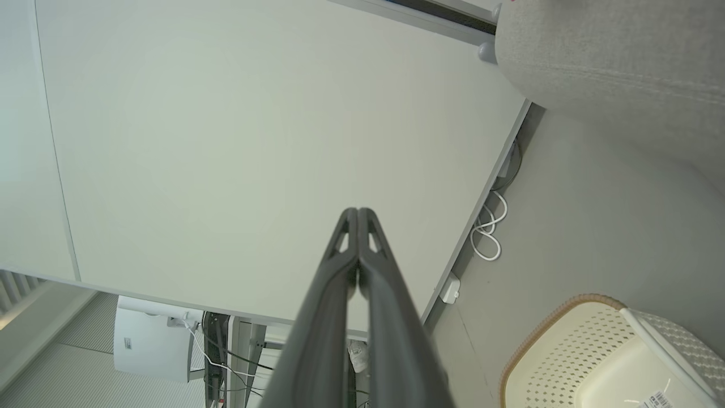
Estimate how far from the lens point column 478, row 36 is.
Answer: It's about 617 mm away.
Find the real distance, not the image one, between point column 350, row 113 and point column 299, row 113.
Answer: My estimate is 124 mm.
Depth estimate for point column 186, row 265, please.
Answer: Around 865 mm.
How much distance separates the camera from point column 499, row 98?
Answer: 676 mm from the camera.
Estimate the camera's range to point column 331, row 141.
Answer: The depth is 708 mm.
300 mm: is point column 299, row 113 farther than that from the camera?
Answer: yes
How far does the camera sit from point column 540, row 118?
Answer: It's about 723 mm away.
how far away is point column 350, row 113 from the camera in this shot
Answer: 679 mm or so.
